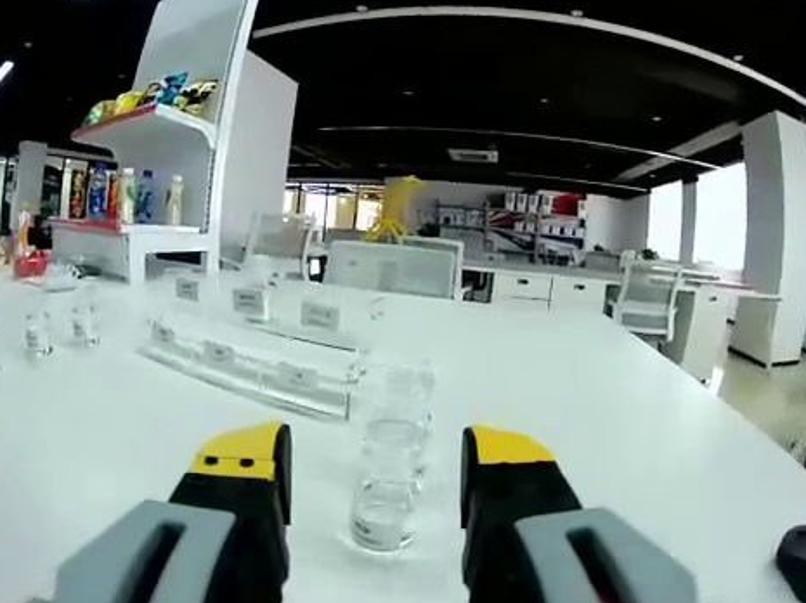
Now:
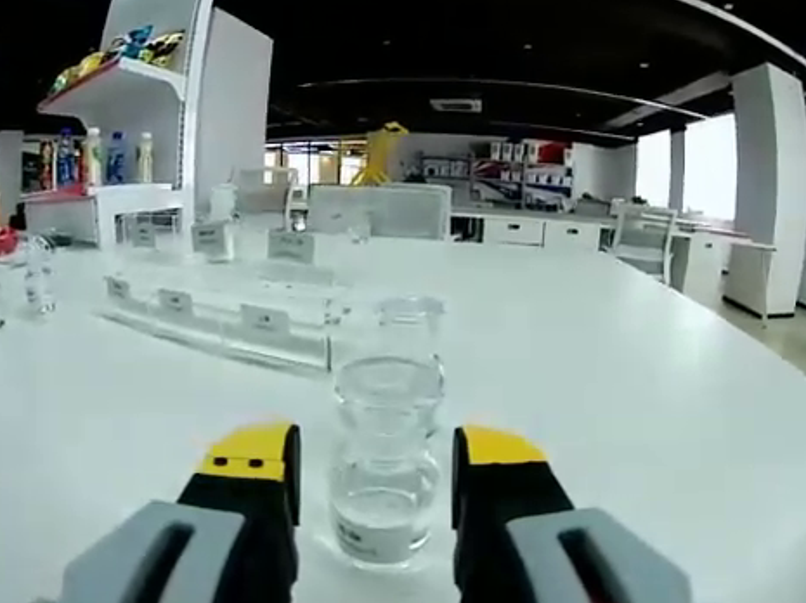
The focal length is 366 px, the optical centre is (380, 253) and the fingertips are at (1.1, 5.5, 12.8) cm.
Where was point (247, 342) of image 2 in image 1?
[280, 391]
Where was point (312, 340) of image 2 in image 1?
[336, 393]
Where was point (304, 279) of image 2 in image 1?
[330, 342]
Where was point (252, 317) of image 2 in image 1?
[288, 374]
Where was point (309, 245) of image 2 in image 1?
[335, 317]
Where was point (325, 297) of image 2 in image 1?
[348, 360]
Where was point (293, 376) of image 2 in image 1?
[318, 422]
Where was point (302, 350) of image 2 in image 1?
[327, 401]
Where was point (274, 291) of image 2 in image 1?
[305, 352]
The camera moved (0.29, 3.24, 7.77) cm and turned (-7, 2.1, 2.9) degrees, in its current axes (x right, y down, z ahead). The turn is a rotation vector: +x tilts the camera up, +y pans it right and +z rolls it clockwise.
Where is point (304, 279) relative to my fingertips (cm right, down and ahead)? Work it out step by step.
Match in image 1: (330, 342)
Lens distortion: too large to triangulate
Estimated depth ≈ 33.7 cm
Right of the camera = (x − centre x) × depth ÷ focal length = (304 − 380) × 33.7 ÷ 366 = -7.0 cm
Down from the camera = (y − centre y) × depth ÷ focal length = (279 − 253) × 33.7 ÷ 366 = 2.4 cm
From the fingertips = (right, down, depth) − fingertips = (-7.0, 2.4, 33.7) − (1.1, 5.5, 12.8) = (-8.1, -3.1, 20.9) cm
Would closing now pinch that exact spot? no
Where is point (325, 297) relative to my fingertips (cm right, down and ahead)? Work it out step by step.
Match in image 1: (348, 360)
Lens distortion: too large to triangulate
Estimated depth ≈ 32.5 cm
Right of the camera = (x − centre x) × depth ÷ focal length = (325 − 380) × 32.5 ÷ 366 = -4.9 cm
Down from the camera = (y − centre y) × depth ÷ focal length = (297 − 253) × 32.5 ÷ 366 = 3.9 cm
From the fingertips = (right, down, depth) − fingertips = (-4.9, 3.9, 32.5) − (1.1, 5.5, 12.8) = (-6.0, -1.6, 19.7) cm
Would closing now pinch that exact spot? no
